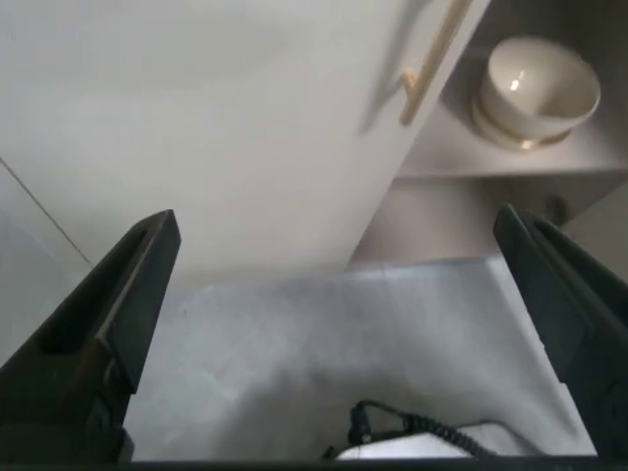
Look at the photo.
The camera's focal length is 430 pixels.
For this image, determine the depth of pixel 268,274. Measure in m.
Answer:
0.728 m from the camera.
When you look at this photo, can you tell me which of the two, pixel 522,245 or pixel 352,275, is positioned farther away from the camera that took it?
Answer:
That would be pixel 352,275.
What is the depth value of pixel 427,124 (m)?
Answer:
Maybe 0.572 m.
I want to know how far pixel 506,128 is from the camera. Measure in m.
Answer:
0.564 m, roughly.
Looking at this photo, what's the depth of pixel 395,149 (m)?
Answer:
The camera is 0.447 m from pixel 395,149.
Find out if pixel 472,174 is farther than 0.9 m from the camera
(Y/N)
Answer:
N
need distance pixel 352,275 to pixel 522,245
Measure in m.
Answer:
That's roughly 0.780 m.
